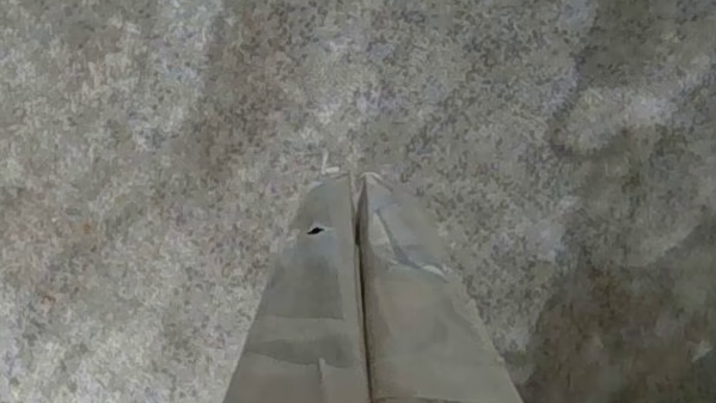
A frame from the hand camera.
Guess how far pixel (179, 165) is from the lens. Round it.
approx. 52 centimetres

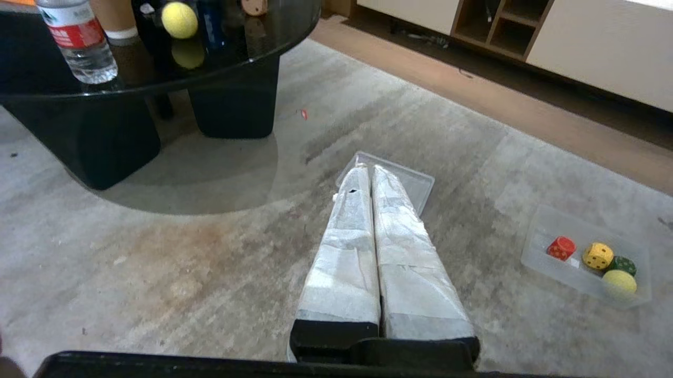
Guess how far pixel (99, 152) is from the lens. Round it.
approx. 90 centimetres

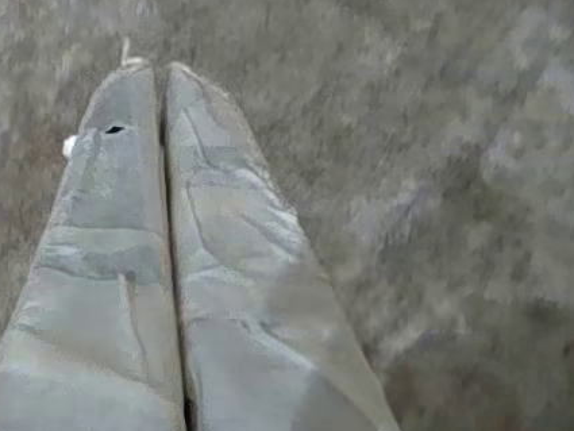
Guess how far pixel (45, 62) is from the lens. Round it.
approx. 66 centimetres

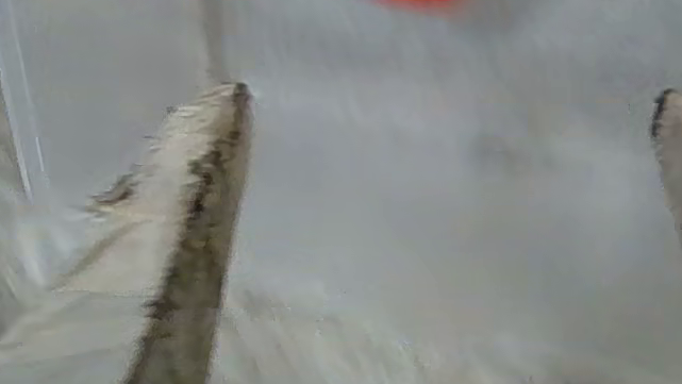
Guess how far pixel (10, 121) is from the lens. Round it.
approx. 34 centimetres

